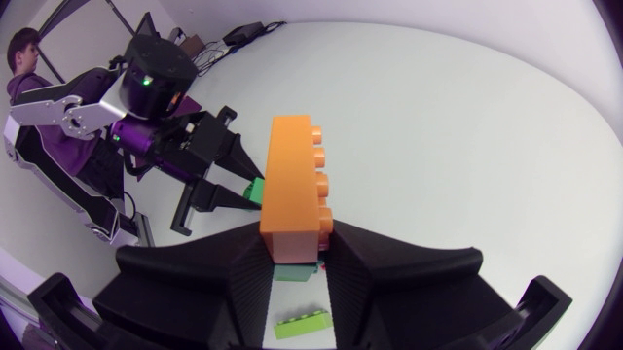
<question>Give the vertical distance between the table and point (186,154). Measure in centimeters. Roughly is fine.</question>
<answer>18</answer>
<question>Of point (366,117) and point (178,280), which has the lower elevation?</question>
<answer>point (366,117)</answer>
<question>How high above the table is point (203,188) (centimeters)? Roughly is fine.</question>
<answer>15</answer>
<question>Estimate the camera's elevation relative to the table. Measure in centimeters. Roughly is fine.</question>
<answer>28</answer>
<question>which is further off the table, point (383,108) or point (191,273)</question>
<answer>point (191,273)</answer>
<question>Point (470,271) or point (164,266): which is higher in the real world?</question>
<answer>point (164,266)</answer>
